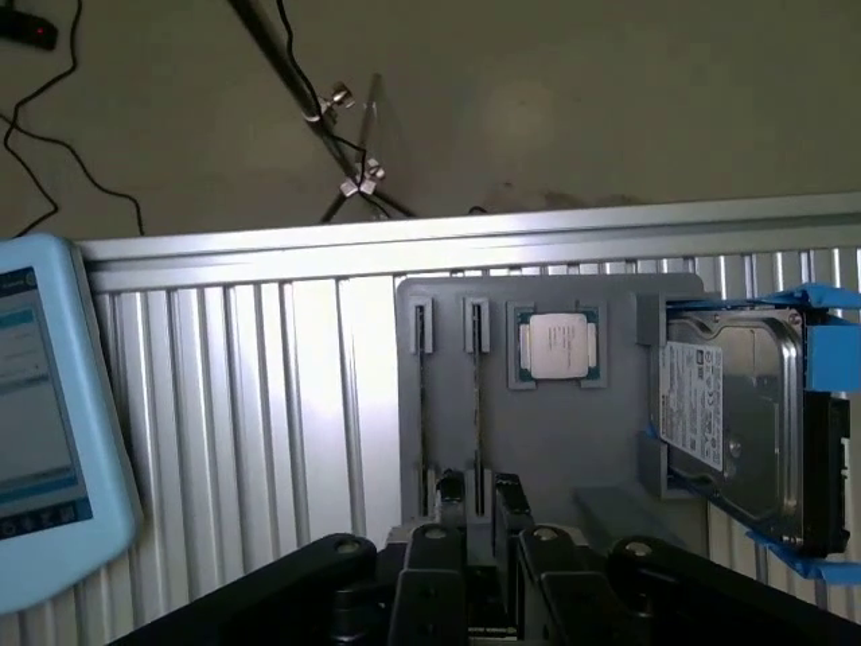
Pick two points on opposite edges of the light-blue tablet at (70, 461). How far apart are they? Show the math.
Real span ≈ 21.2 cm
Edges: (70, 244), (70, 584)
Span in the image = 584 − 244 = 340 px
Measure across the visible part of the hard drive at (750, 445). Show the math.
Real span ≈ 9.9 cm
Edges: (750, 307), (750, 526)
Span in the image = 526 − 307 = 219 px
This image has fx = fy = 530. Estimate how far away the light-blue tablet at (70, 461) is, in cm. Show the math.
Distance = focal length × real span / span in the image = 530 × 21.2 / 340 = 33.0 cm
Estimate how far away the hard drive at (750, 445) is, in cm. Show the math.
Distance = focal length × real span / span in the image = 530 × 9.9 / 219 = 24.0 cm
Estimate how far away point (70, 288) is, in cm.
32.4
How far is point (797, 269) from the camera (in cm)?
36.3
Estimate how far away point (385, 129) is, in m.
1.19
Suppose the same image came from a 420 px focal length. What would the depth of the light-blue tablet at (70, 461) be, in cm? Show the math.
Distance = focal length × real span / span in the image = 420 × 21.2 / 340 = 26.2 cm
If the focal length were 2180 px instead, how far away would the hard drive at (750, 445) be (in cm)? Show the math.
Distance = focal length × real span / span in the image = 2180 × 9.9 / 219 = 98.5 cm
